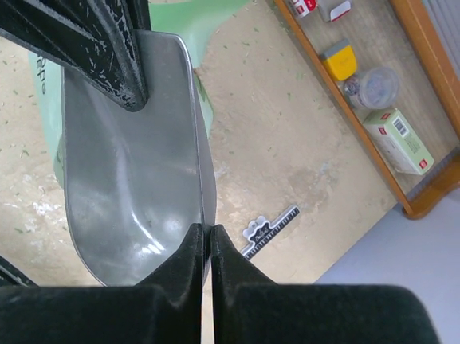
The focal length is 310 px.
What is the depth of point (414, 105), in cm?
53.8
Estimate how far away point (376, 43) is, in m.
0.501
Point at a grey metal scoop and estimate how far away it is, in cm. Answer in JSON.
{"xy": [139, 182], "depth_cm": 17.1}
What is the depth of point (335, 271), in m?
0.566
